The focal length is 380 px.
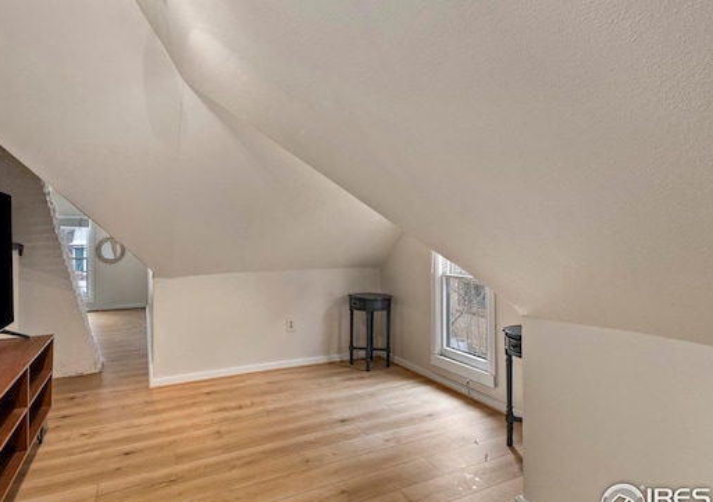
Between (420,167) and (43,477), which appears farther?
(43,477)

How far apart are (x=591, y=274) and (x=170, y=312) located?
331 centimetres

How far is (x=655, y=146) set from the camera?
2.76 feet

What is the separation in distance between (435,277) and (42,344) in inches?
120

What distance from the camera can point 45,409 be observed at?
237 cm

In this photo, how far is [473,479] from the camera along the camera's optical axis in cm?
213

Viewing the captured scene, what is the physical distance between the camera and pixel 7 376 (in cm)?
171

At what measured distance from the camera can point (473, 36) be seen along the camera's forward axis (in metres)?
0.85

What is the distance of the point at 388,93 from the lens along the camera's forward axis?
1.16 m

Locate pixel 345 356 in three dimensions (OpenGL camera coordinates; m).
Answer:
(-0.14, -1.18, -4.26)

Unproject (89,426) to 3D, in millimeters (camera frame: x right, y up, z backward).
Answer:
(-1900, -1245, -2568)

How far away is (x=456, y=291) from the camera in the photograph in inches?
139

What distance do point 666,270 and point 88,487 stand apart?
2.68 metres

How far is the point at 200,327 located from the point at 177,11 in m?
2.78

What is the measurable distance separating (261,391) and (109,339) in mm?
2928

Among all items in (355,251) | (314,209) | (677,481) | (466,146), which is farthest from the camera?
(355,251)

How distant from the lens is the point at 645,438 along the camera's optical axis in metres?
1.45

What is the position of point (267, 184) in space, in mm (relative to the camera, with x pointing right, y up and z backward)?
(-669, 494, -2819)

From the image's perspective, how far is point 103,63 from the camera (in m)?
1.82

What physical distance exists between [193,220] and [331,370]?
6.65 ft

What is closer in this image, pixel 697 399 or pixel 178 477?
pixel 697 399

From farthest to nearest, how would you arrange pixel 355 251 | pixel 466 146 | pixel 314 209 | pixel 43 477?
pixel 355 251, pixel 314 209, pixel 43 477, pixel 466 146

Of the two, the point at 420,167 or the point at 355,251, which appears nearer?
the point at 420,167
